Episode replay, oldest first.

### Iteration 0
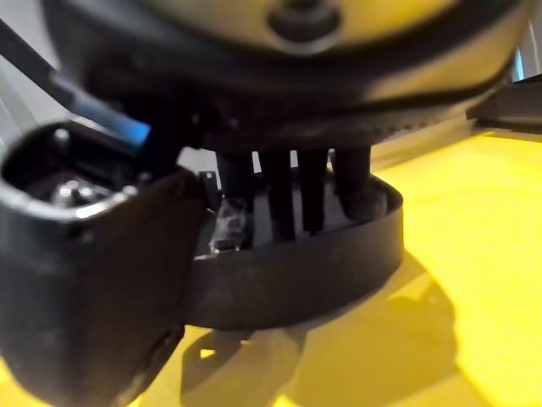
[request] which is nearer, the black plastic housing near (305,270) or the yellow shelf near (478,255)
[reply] black plastic housing
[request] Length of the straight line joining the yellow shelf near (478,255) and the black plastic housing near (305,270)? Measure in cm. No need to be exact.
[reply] 9
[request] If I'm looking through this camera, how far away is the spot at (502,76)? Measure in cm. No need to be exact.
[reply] 6
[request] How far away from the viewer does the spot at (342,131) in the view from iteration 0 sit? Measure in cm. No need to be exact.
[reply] 7

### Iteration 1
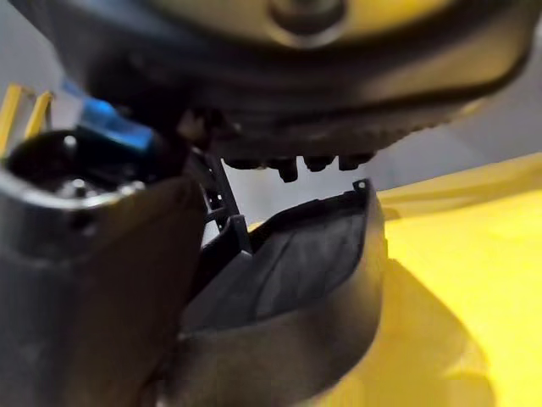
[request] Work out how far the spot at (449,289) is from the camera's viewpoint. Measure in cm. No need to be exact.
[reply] 15
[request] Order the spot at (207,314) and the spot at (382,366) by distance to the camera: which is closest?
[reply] spot at (382,366)
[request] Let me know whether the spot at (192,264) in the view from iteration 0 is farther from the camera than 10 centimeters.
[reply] nope
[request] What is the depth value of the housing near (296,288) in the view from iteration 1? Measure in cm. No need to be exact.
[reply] 18
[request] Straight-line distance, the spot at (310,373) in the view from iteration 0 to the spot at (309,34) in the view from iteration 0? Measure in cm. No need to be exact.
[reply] 11
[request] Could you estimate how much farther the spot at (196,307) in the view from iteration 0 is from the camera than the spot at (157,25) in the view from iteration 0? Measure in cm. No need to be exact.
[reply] 4
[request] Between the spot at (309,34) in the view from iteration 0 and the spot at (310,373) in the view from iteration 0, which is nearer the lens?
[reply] spot at (309,34) in the view from iteration 0
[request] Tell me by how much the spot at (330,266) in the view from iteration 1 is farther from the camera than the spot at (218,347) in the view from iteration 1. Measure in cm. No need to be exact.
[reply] 13
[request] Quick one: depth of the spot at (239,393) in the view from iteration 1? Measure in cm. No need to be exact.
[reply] 7
